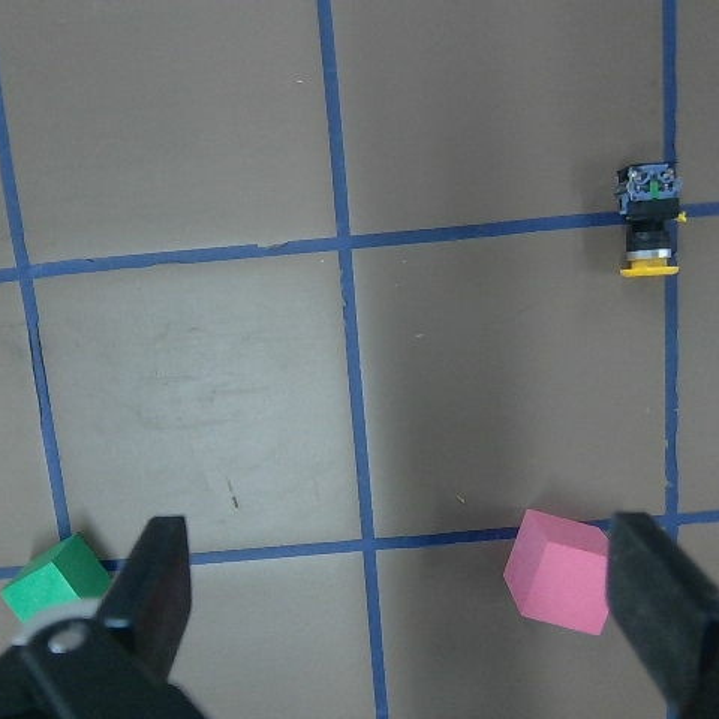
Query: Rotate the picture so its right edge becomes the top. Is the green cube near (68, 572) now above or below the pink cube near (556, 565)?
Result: below
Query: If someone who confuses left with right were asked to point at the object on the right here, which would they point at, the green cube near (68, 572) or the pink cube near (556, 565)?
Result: the green cube
